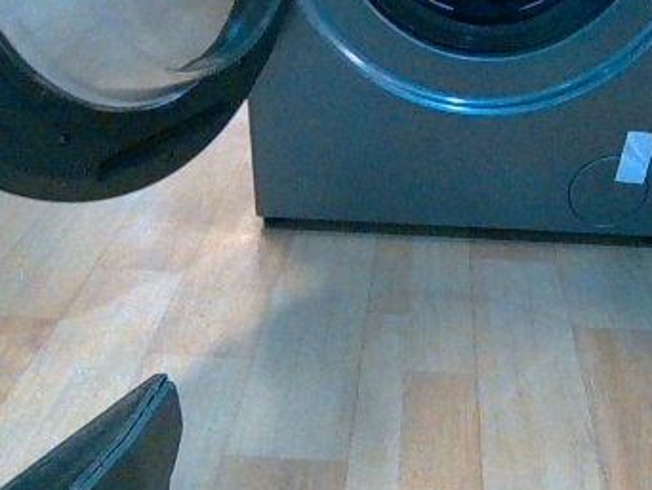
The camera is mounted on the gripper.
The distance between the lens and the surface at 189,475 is 78 centimeters.
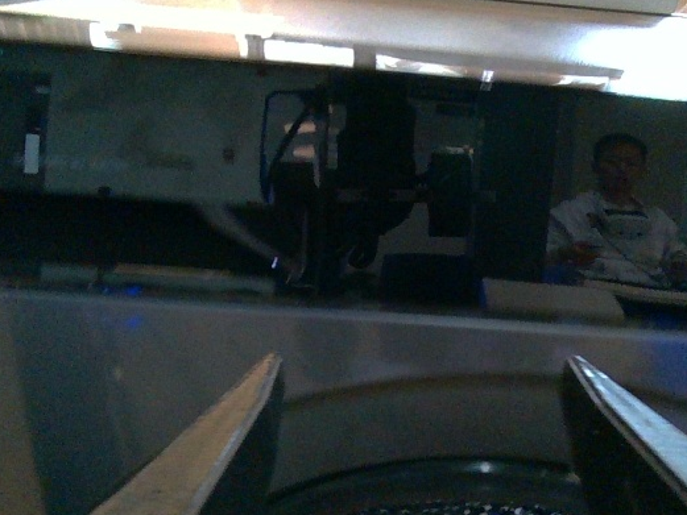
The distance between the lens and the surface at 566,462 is 7 centimeters.
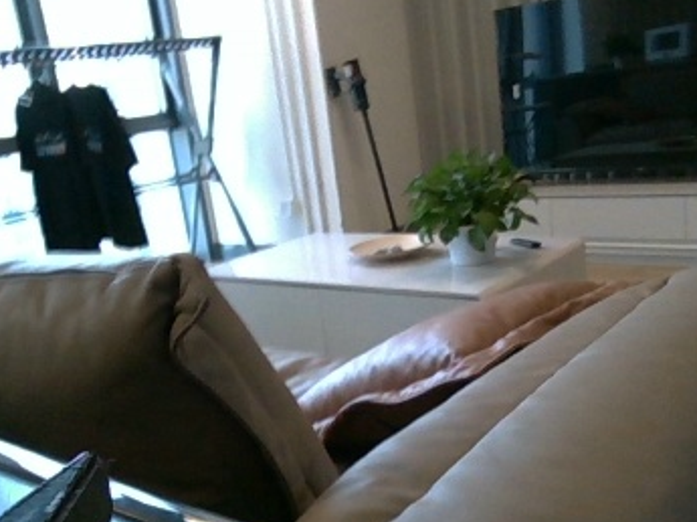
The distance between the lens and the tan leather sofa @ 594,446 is 61 centimeters.
